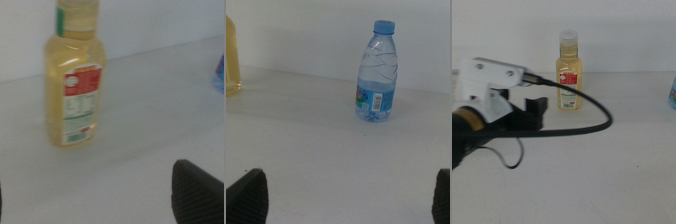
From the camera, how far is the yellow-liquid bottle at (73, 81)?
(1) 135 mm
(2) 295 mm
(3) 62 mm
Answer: 2
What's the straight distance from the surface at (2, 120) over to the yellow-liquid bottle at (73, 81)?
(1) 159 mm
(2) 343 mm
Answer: 1
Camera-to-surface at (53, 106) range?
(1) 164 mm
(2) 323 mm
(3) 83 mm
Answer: 2
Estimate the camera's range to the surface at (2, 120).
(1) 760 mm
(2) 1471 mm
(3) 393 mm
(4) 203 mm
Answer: 3
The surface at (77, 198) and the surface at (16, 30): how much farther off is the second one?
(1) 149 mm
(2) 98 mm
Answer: 2
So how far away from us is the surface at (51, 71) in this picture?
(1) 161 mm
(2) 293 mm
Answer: 2
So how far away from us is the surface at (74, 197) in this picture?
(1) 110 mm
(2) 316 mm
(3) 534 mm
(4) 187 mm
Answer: 2
